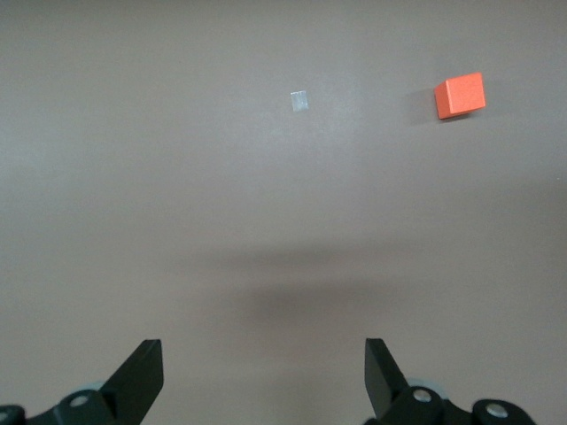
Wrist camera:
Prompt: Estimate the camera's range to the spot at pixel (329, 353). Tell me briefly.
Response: 58.9 centimetres, roughly.

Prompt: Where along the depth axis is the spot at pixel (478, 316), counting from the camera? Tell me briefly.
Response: It's about 56.2 centimetres away.

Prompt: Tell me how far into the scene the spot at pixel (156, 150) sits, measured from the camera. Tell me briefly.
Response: Roughly 56.9 centimetres from the viewpoint.

